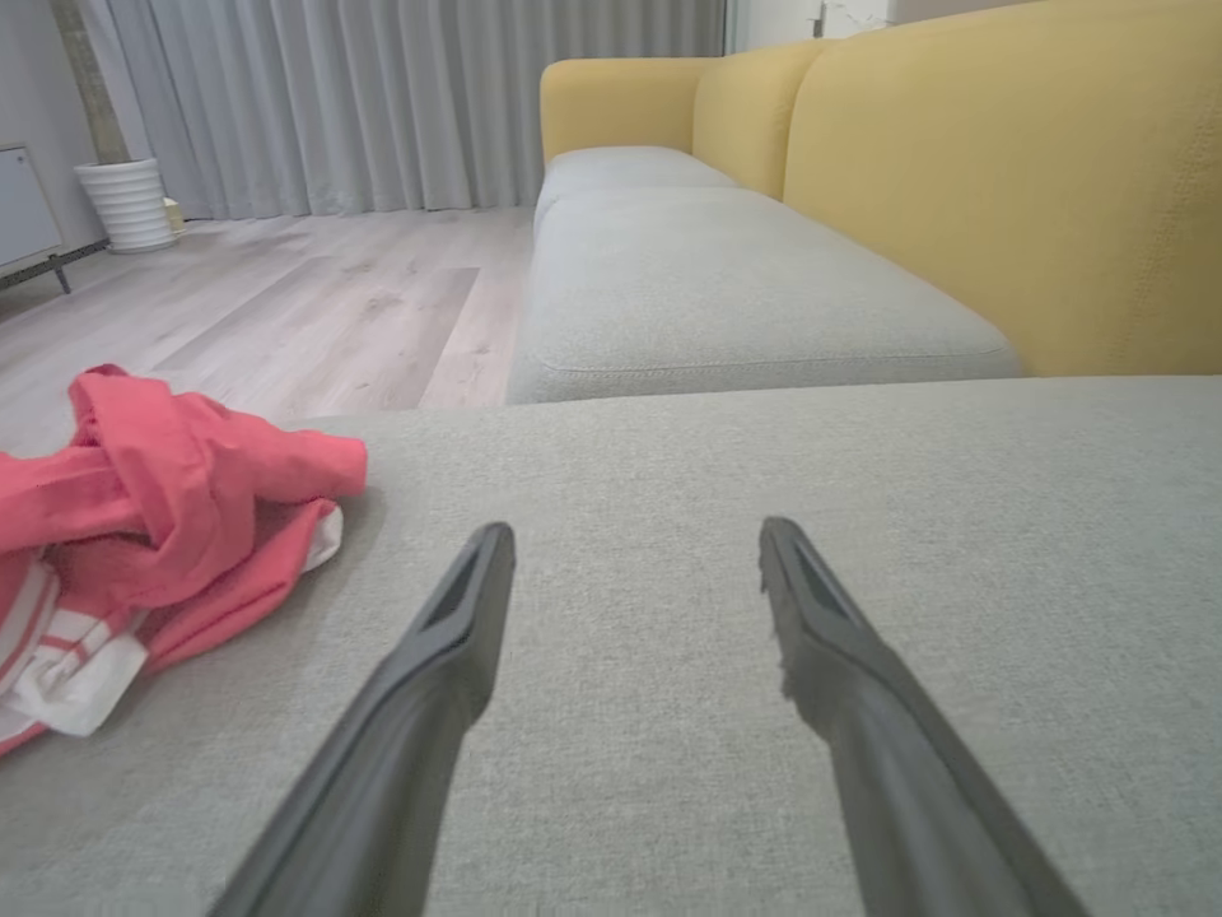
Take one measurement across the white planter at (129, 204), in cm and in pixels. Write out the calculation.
Real size: about 27.5 cm
Edge pixels: (99, 212), (163, 196)
Apparent size = sqrt((163 - 99)^2 + (212 - 196)^2) = 66 px
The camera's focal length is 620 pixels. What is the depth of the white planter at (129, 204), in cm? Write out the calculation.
Depth = focal length * real size / apparent size = 620 * 27.5 / 66 = 258.3 cm
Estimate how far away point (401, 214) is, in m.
3.424
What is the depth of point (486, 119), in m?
3.396
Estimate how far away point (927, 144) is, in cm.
92.1
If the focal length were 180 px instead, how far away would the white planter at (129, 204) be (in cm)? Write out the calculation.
Depth = focal length * real size / apparent size = 180 * 27.5 / 66 = 75.0 cm
